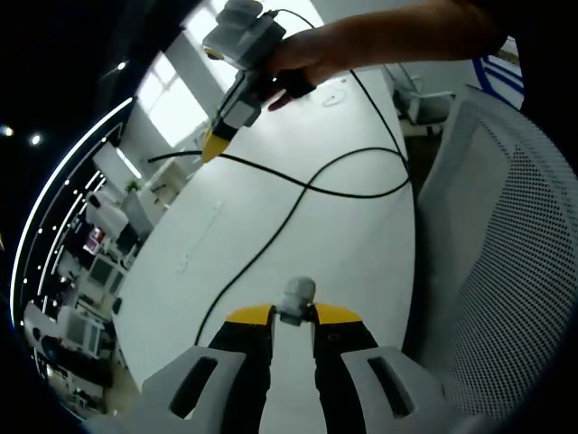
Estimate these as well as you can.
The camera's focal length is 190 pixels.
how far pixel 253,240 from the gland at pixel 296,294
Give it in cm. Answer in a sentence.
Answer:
Measured in 3D, the distance from pixel 253,240 to the gland at pixel 296,294 is 33.8 cm.
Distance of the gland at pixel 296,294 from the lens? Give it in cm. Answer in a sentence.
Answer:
The distance between the lens and the gland at pixel 296,294 is 11.3 cm.
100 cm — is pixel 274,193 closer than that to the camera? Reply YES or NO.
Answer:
YES
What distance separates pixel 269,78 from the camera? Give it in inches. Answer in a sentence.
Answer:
Along the camera's viewing axis, pixel 269,78 is 5.9 in out.
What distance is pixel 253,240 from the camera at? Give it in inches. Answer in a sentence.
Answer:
From the viewpoint of this photo, pixel 253,240 is 17.3 in away.
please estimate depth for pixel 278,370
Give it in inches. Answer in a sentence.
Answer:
Along the camera's viewing axis, pixel 278,370 is 8.8 in out.
